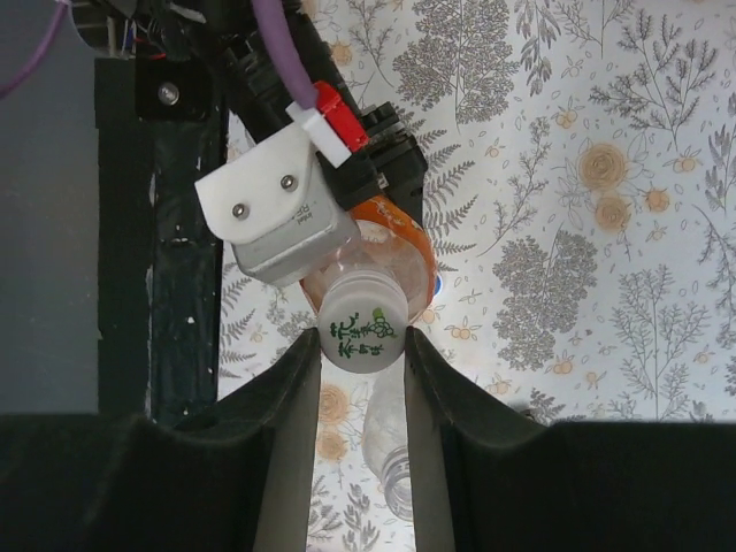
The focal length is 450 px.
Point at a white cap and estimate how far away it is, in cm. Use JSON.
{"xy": [363, 313], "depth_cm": 14.4}
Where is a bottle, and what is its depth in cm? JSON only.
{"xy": [376, 286], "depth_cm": 14.6}
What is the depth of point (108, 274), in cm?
43.8
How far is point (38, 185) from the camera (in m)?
0.438
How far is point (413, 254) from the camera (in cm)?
18.6
